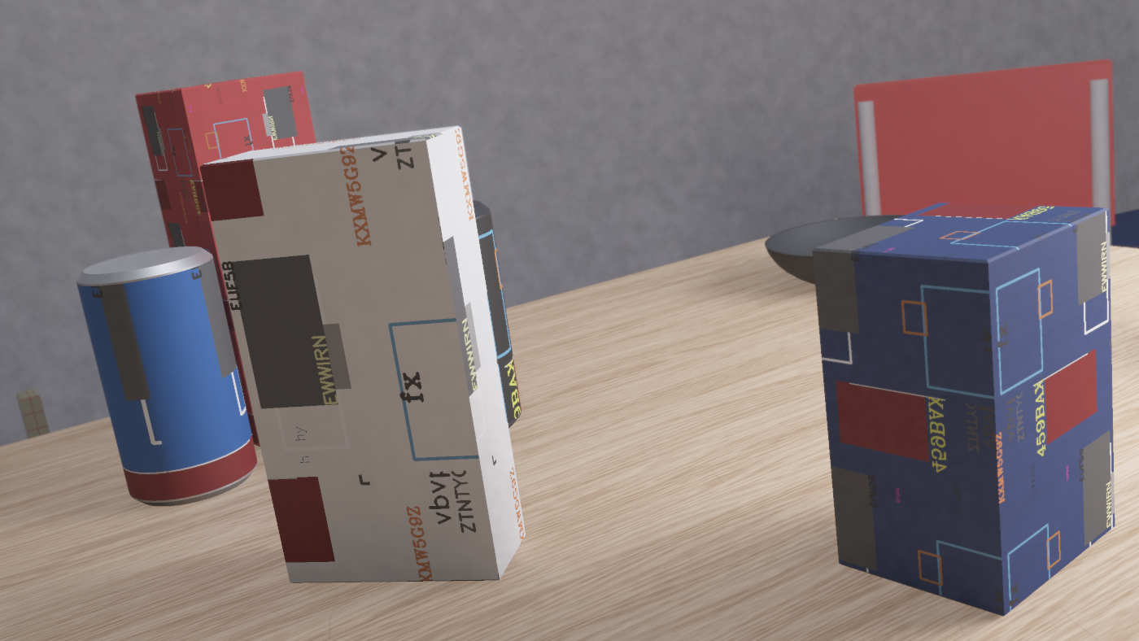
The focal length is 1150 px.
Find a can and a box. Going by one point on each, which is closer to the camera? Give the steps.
Can: pixel (168, 374), depth ≈ 56.1 cm
Box: pixel (369, 356), depth ≈ 43.8 cm
Comparison: 43.8 < 56.1
Closer to the camera: box
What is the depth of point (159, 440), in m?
0.57
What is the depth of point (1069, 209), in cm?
40.1
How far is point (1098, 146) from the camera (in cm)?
189.9
